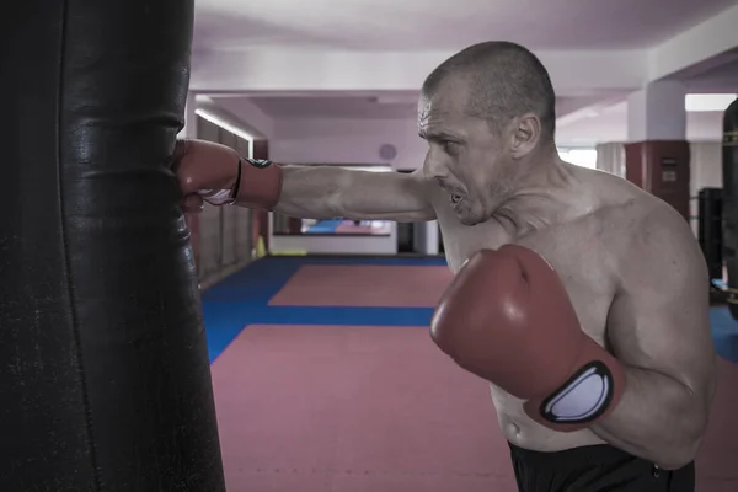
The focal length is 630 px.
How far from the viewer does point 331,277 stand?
8.85m

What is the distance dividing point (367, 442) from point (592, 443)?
183 cm

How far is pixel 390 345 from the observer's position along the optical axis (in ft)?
15.9

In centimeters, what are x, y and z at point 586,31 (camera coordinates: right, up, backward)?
(201, 199, -581)

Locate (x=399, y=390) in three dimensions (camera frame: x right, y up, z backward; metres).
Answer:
(0.18, -0.85, -3.69)

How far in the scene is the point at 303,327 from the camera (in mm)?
5523

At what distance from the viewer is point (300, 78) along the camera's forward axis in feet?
22.0

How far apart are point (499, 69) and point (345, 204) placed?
678mm

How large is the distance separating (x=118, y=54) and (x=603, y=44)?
6417 millimetres

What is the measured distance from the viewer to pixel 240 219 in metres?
10.5

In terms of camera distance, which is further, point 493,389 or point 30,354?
point 493,389

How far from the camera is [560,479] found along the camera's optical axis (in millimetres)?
1261

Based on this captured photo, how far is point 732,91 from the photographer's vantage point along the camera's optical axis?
7953 millimetres

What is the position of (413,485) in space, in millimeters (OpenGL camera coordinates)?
(179, -954, -2502)

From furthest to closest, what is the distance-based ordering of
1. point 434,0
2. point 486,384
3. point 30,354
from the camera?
point 434,0 > point 486,384 > point 30,354

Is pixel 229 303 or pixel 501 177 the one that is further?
pixel 229 303

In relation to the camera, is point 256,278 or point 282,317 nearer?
point 282,317

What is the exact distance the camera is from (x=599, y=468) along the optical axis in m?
1.22

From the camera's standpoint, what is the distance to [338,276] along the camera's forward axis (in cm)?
899

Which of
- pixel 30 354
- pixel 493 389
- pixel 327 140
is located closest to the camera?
pixel 30 354

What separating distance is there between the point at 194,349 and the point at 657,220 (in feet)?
2.73

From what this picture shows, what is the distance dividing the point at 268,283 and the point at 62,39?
7625 mm

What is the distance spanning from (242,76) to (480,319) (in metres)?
6.25
